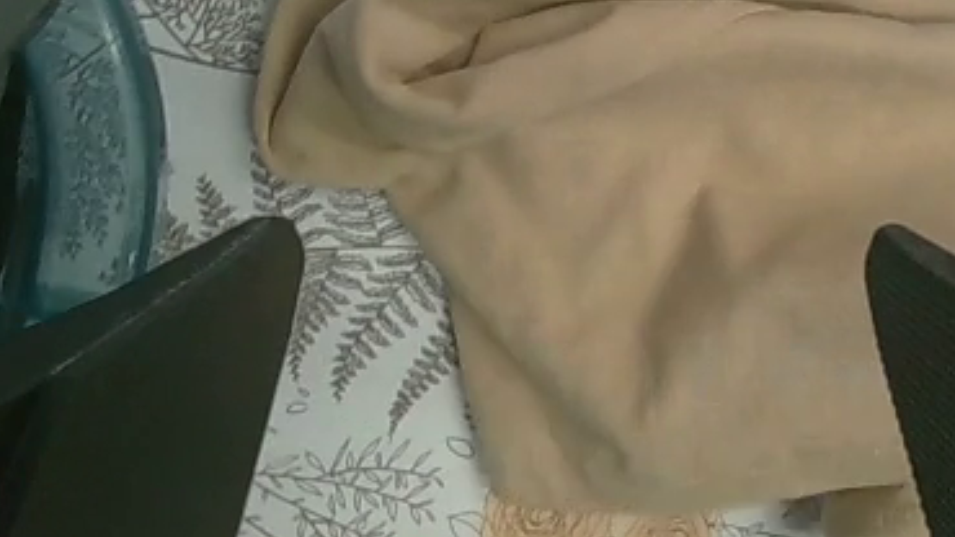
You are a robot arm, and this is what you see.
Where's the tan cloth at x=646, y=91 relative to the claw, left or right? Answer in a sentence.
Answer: To line up with the tan cloth, the gripper must shift right.
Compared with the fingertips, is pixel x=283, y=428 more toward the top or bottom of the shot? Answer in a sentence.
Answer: Pixel x=283, y=428 is nearer the bottom of the shot than the fingertips.
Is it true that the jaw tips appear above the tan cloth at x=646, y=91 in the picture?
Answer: No.
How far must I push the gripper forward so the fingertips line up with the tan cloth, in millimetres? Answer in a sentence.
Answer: The remaining forward travel before the fingers are even with the tan cloth is 89 millimeters.
